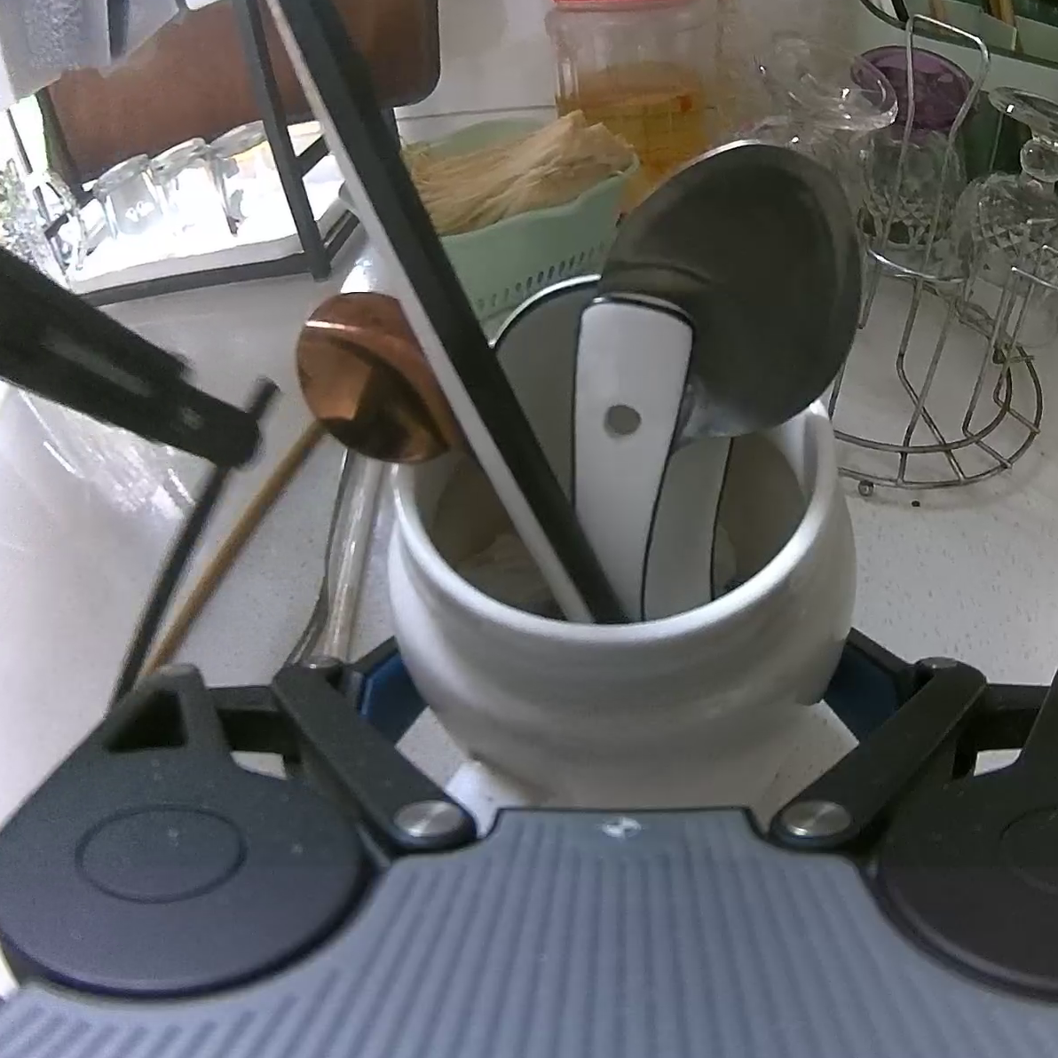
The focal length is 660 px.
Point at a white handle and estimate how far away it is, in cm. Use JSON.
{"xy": [636, 349], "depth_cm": 8.8}
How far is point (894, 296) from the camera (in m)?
0.327
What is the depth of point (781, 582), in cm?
8.1
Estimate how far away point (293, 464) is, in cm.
26.6
